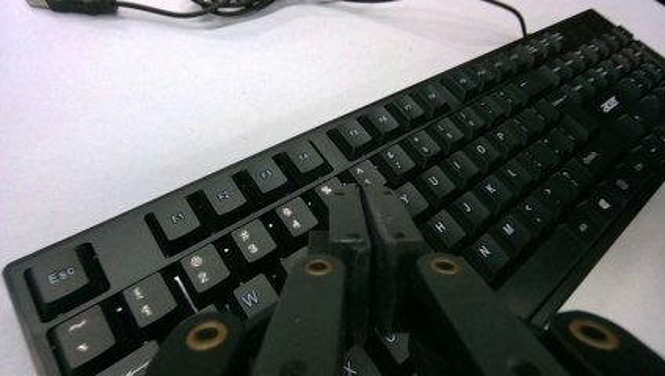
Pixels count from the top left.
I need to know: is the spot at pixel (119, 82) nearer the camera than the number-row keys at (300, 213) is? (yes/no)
No
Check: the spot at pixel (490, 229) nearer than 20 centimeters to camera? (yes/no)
Yes
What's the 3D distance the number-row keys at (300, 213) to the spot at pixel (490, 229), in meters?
0.087
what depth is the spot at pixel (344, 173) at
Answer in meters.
0.152
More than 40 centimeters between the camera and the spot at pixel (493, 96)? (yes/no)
No
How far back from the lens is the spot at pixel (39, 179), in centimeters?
14.5
